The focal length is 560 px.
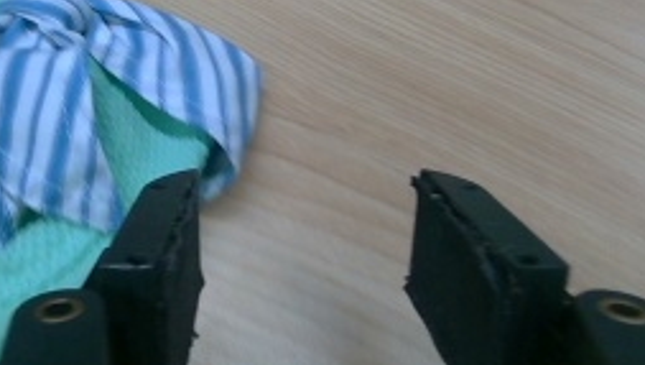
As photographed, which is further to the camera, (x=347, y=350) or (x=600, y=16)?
(x=600, y=16)

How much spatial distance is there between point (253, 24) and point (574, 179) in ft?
0.359

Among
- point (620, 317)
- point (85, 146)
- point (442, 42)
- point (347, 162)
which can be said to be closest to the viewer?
point (620, 317)

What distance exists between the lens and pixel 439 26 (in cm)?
19.2

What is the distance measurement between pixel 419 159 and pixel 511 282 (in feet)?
0.307

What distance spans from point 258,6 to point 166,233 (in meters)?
0.130

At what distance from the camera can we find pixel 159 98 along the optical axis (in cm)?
14.1

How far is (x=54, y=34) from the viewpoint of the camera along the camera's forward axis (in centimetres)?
14.1

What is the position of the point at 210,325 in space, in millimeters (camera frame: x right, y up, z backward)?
(-27, -35, -132)

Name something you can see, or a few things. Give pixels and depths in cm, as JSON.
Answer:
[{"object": "collar", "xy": [67, 90], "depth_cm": 13.3}]

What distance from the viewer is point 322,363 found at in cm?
13.2

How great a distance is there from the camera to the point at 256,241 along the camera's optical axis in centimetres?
14.5

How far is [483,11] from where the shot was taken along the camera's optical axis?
198 millimetres

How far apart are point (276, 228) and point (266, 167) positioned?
1.9 cm

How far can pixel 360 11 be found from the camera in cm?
19.2

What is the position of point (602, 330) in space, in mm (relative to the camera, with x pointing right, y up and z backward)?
(31, -17, -66)

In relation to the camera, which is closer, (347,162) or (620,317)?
(620,317)

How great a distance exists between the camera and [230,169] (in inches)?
5.58
